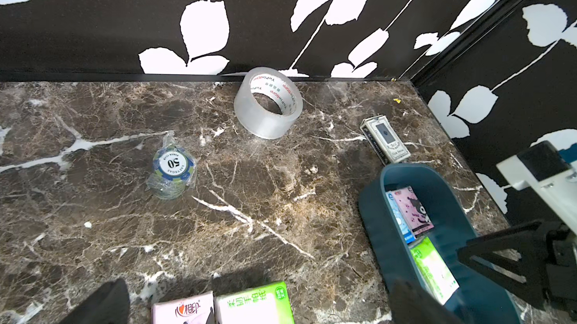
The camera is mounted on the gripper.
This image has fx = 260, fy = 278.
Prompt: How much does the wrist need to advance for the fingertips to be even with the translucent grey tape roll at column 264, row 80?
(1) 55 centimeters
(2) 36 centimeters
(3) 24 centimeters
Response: 2

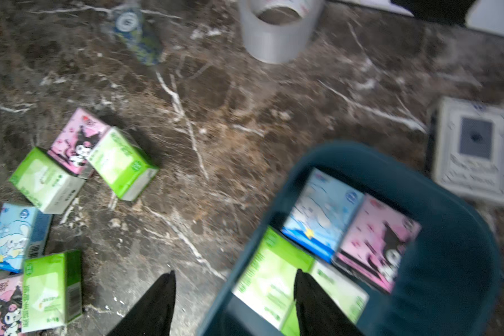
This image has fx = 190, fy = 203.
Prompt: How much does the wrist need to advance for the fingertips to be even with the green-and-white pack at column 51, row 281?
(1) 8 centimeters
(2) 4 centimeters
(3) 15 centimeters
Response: 1

